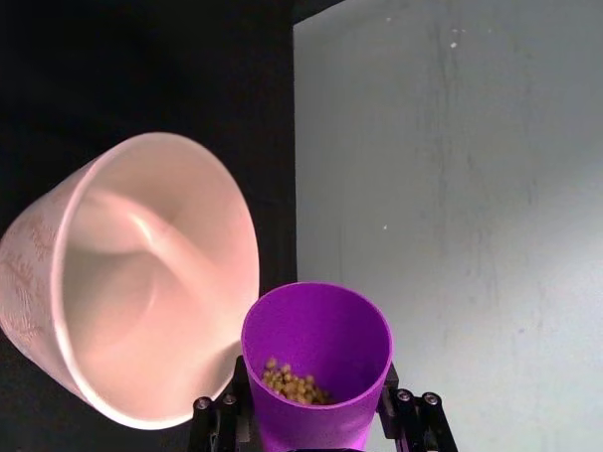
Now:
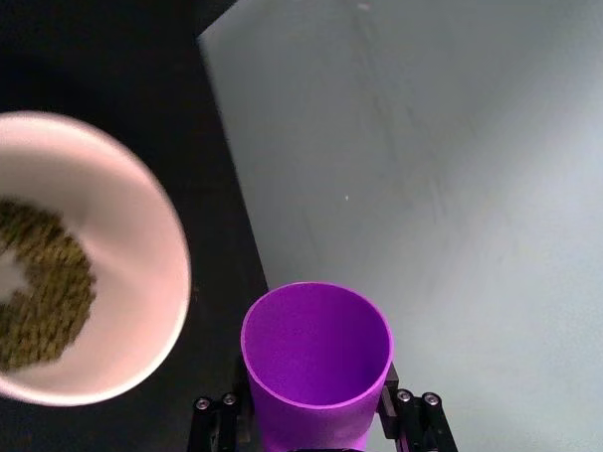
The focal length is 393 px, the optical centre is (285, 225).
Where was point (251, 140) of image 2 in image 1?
[304, 144]
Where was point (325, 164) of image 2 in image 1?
[372, 188]
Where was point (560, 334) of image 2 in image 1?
[563, 419]
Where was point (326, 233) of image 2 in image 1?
[355, 256]
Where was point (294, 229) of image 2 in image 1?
[324, 243]
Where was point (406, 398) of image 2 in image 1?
on the gripper
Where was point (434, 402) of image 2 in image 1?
on the gripper
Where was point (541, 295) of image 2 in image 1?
[554, 376]
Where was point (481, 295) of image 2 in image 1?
[492, 358]
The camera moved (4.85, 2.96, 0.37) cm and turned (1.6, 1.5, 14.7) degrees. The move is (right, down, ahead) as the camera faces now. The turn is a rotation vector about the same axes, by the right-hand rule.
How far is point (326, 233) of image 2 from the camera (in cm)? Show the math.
Match in image 1: (355, 256)
Lens distortion: small
With the camera's turn undone = (355, 256) rotated by (-1.6, -1.5, -14.7) degrees = (352, 249)
Disparity in x = 352 - 326 = 26 px
Pixels from centre = 352 - 285 = 67 px
Depth = (focal length · move right - pixels from centre · move ahead) / disparity = (393 · 4.85 - 67 · 0.37) / 26 = (1906.05 - 24.79) / 26 = 1881.26 / 26 = 72.4 cm
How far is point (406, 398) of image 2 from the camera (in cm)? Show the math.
Match in image 1: it moves with the camera, so can't triangulate
Depth by eye ≈ 13.9 cm
